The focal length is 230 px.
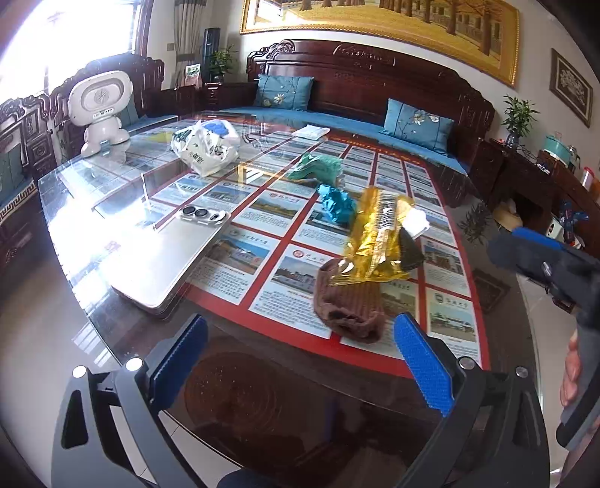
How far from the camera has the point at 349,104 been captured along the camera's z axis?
1533 mm

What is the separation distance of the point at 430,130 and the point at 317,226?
150.9 centimetres

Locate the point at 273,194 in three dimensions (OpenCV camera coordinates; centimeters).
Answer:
(-4.3, -8.6, 34.4)

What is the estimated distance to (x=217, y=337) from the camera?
168 mm

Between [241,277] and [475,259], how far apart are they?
13.42 inches

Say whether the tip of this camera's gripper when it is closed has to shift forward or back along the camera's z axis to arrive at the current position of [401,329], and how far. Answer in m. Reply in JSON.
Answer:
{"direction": "back", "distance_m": 0.028}

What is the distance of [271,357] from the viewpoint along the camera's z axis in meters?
0.16

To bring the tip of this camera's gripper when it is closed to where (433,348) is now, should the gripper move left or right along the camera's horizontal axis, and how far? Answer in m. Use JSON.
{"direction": "right", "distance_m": 0.053}

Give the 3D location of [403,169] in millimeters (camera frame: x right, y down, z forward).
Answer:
(274, -218, 550)

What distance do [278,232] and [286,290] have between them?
0.09 m

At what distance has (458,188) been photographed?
0.54 m

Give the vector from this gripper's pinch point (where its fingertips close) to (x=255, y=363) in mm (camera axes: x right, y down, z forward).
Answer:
(-34, 50, 26)

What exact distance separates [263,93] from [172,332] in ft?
6.71

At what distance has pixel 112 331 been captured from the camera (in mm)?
146

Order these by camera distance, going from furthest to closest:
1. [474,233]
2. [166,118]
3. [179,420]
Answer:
[166,118]
[474,233]
[179,420]

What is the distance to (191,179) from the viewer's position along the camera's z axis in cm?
36.3

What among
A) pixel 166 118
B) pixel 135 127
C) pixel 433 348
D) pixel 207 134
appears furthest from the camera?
pixel 166 118

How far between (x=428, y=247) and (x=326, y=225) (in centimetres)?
15.1

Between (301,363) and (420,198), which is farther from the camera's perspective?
(420,198)

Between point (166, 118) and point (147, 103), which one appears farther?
point (147, 103)

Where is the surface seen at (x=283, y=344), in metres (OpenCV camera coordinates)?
(-0.014, 0.074, 0.172)

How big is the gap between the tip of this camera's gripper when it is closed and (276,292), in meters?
0.08

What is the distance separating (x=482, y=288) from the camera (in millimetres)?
242

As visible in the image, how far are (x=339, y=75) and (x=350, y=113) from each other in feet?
1.12

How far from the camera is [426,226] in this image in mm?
261

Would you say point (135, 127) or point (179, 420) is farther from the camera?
point (135, 127)

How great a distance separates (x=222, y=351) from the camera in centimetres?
15.9
